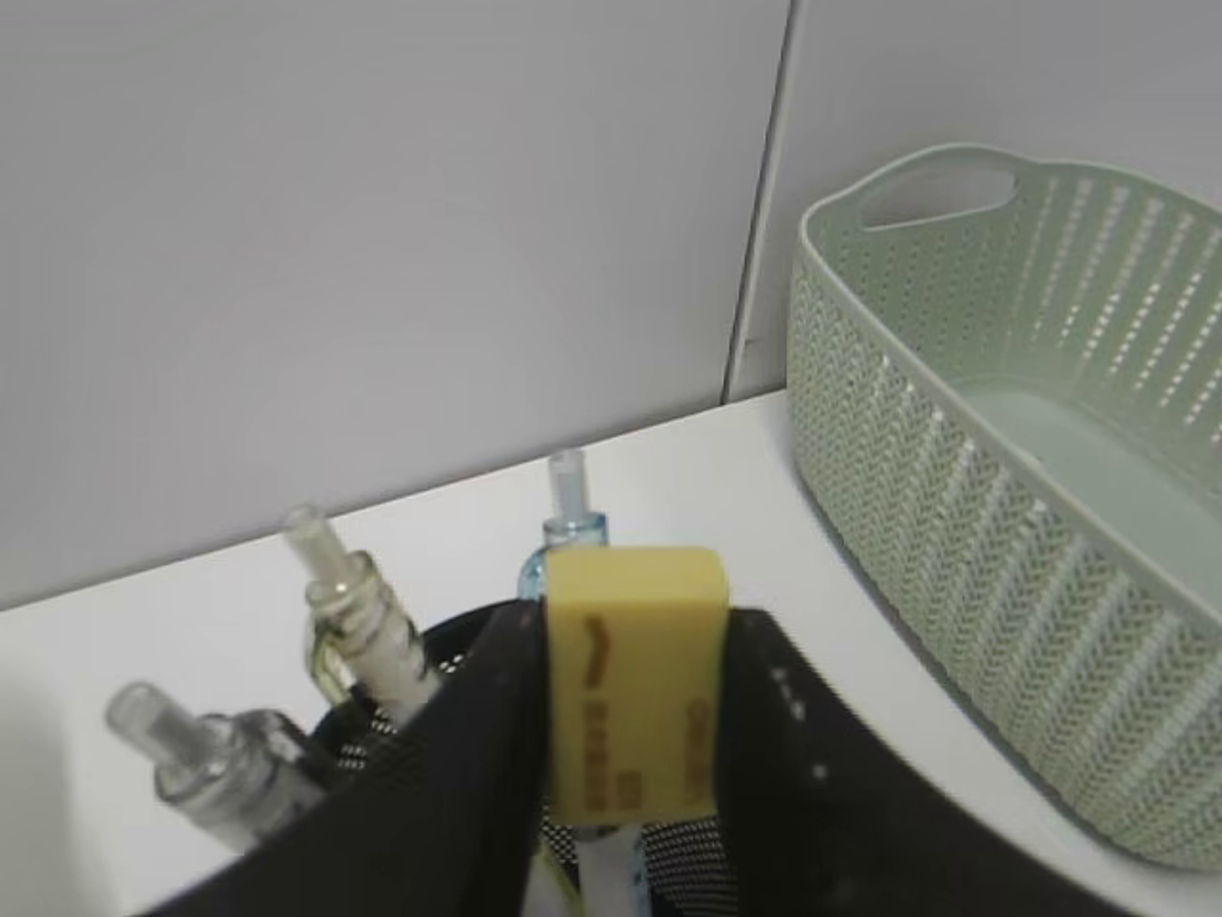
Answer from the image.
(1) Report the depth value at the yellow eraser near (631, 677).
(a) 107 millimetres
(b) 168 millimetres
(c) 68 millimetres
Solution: (a) 107 millimetres
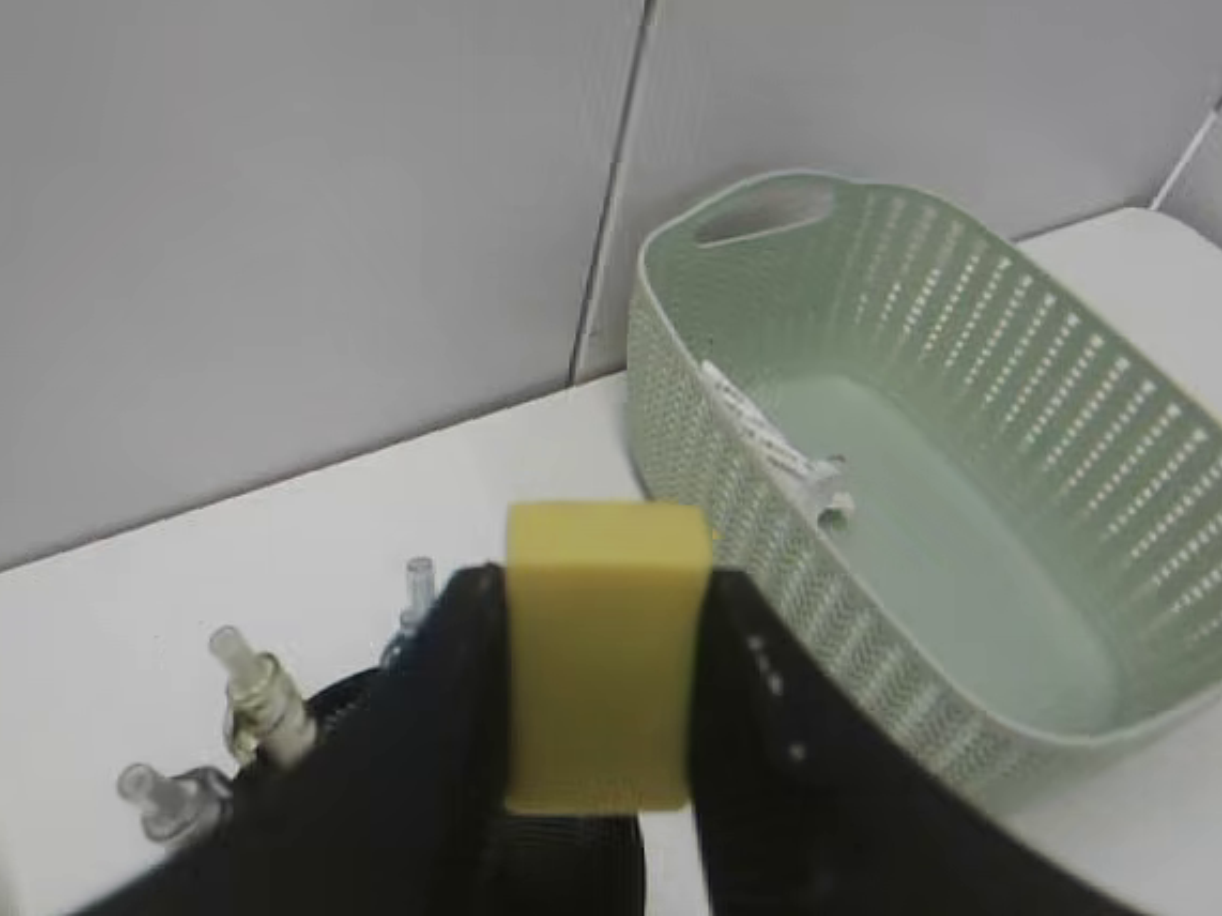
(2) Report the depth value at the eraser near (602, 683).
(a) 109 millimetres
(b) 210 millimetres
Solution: (a) 109 millimetres
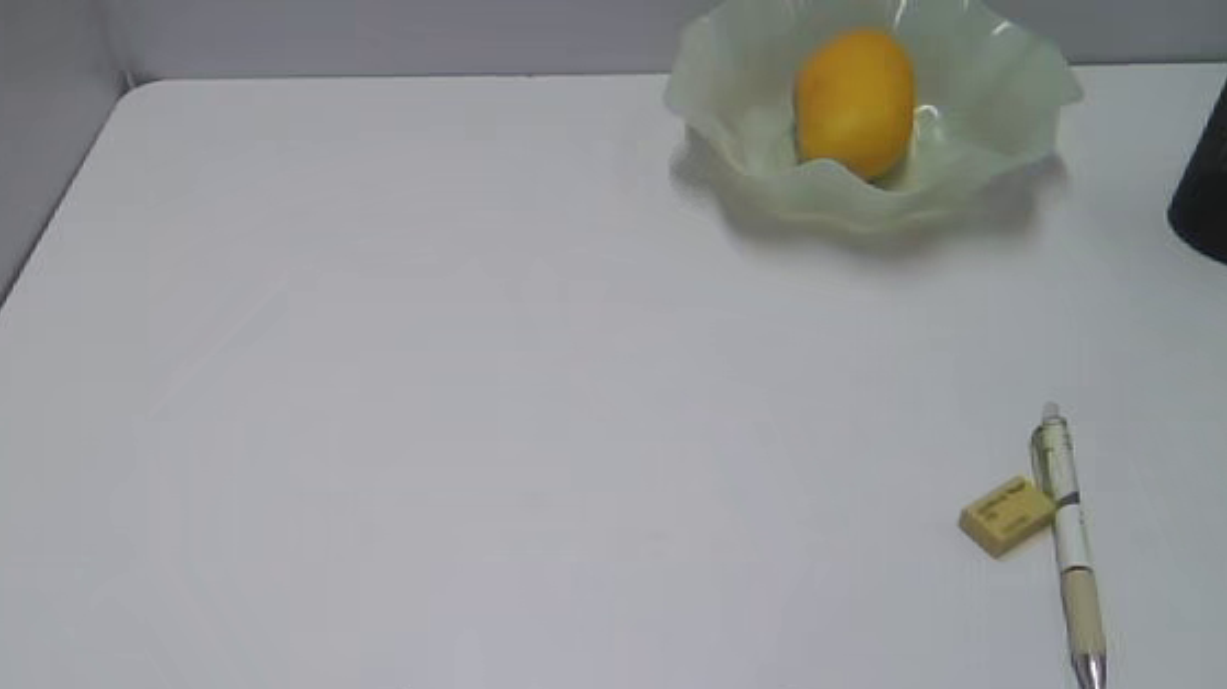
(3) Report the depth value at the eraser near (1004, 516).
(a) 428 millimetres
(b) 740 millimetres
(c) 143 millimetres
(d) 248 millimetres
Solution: (a) 428 millimetres
